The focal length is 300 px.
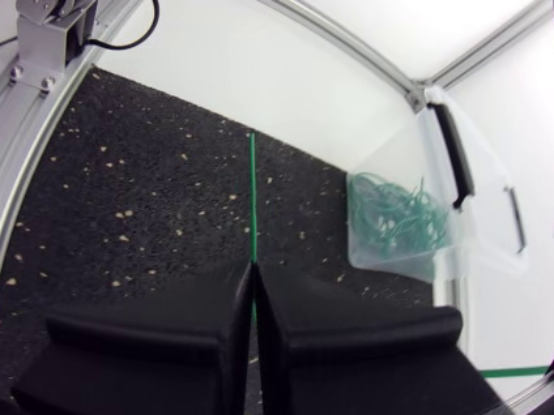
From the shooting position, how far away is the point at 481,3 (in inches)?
17.23

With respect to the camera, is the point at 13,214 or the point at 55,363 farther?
the point at 13,214

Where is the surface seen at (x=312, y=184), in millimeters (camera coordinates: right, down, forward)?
(45, -28, 370)

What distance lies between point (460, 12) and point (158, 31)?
0.648 meters

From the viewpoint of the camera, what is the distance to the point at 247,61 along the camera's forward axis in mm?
403

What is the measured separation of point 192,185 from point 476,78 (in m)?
0.734

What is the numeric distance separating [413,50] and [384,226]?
54.5cm

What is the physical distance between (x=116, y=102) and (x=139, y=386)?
295 millimetres

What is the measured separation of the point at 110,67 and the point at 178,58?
0.093 meters

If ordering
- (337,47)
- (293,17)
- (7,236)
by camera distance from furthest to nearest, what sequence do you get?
(337,47) → (293,17) → (7,236)

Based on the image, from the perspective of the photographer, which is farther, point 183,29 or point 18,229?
point 183,29

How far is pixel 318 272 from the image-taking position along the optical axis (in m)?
0.330

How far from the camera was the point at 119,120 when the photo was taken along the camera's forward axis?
0.252m

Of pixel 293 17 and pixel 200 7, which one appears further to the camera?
pixel 293 17

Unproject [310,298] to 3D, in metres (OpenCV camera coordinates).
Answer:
(0.007, 0.020, 0.062)

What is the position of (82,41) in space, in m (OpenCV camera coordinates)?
(-0.185, -0.158, 0.207)

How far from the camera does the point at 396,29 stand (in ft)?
1.846

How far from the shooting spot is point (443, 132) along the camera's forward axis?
0.820ft

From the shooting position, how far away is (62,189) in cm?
20.3

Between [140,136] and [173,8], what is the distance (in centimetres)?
25.6

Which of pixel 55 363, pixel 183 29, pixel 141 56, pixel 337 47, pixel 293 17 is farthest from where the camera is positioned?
pixel 337 47

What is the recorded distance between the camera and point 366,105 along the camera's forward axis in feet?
1.836

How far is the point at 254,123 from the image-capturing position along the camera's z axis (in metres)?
0.366
